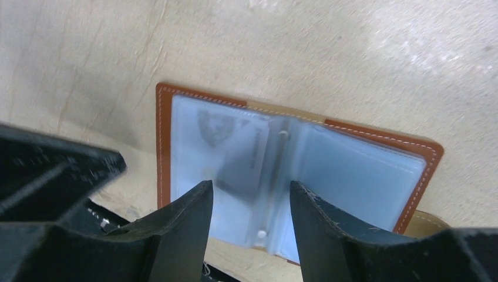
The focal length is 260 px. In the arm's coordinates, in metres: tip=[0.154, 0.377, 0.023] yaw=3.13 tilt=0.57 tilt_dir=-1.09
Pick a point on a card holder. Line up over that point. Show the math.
Card holder: at (241, 146)
Where the gripper would land: (254, 183)
Error right in the image ≈ -0.008 m
Error up in the image ≈ 0.023 m
Image right, in the arm's axes = (cos(yaw), sin(yaw)) = (cos(3.13), sin(3.13)) = (-1.000, 0.012)
Image up, in the arm's axes = (-sin(yaw), cos(yaw)) = (-0.012, -1.000)
Move = error right · image right + error up · image up = -0.008 · (-1.000, 0.012) + 0.023 · (-0.012, -1.000) = (0.008, -0.023) m
Target = tip + move = (0.154, 0.377) + (0.008, -0.023) = (0.162, 0.354) m
Distance to move = √(0.008² + (-0.023)²) = 0.024 m
Lined up before the move (within 0.02 m)? 0.024 ≥ 0.02, so no
